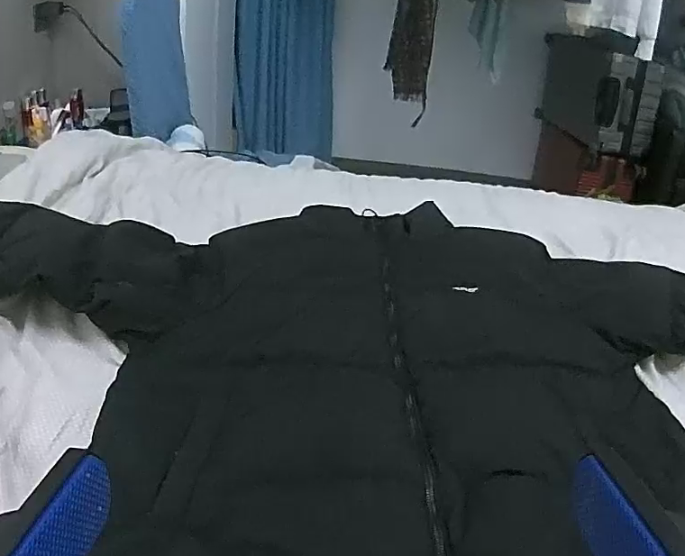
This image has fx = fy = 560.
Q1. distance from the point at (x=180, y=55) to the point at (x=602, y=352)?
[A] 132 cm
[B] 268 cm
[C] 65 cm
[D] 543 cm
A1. A

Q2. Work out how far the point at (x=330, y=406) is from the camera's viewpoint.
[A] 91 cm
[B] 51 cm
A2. B

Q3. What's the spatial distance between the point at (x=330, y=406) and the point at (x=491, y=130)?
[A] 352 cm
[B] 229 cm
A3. B

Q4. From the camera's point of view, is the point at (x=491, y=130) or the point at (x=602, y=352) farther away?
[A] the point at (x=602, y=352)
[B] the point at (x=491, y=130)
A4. B

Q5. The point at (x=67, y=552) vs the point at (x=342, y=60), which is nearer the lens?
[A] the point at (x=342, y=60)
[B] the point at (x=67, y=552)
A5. B

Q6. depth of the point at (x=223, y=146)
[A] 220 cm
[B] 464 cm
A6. A

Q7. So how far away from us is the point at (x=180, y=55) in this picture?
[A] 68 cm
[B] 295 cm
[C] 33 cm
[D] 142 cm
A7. D

